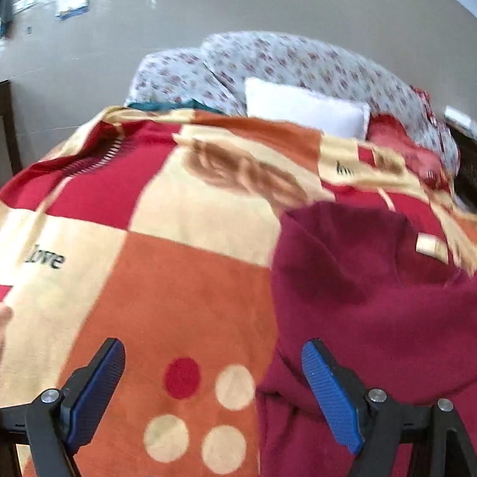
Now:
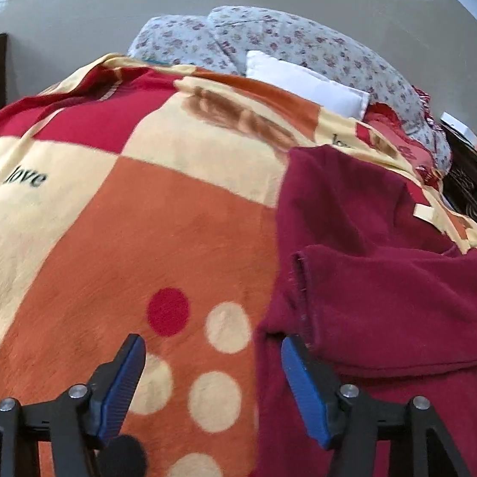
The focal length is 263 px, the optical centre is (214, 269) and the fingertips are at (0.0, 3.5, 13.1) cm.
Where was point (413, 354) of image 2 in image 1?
[420, 383]
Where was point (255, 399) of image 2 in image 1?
[258, 446]
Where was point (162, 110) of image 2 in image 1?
[163, 172]
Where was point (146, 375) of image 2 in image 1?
[165, 431]
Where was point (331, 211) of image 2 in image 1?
[325, 268]
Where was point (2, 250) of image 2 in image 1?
[36, 333]
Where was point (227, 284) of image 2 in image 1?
[233, 348]
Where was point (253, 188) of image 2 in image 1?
[254, 250]
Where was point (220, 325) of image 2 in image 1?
[228, 385]
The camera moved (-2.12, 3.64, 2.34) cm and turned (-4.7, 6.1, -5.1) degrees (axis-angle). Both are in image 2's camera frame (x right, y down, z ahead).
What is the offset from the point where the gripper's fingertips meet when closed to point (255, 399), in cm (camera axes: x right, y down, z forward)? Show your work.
In image 1: (258, 446)
Lens distortion: significant, but it mostly cancels in the depth
Corrected for the turn = (258, 446) rotated by (4.7, -6.1, 5.1) degrees = (214, 417)
Disparity in x = 214 - 255 = -41 px
Pixels from centre = 214 - 214 = 0 px
Depth = (focal length * move right - pixels from centre * move ahead) / disparity = (263 * (-2.12) - 0 * 2.34) / (-41) = (-557.56 - 0) / (-41) = -557.56 / (-41) = 13.6 cm
Right of the camera ≈ 2.4 cm
Down from the camera ≈ 7.4 cm
Offset = (right, down, depth) - fingertips = (2.4, 7.4, 13.6) - (0.0, 3.5, 13.1) = (2.4, 3.9, 0.5) cm
Between the fingers? no
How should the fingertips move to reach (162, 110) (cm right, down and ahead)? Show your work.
In image 1: (163, 172)
Lens distortion: too large to triangulate
Depth ≈ 26.1 cm
Right of the camera ≈ -6.1 cm
Down from the camera ≈ -18.6 cm
Offset = (right, down, depth) - fingertips = (-6.1, -18.6, 26.1) - (0.0, 3.5, 13.1) = (-6.1, -22.1, 13.0) cm
Between the fingers? no
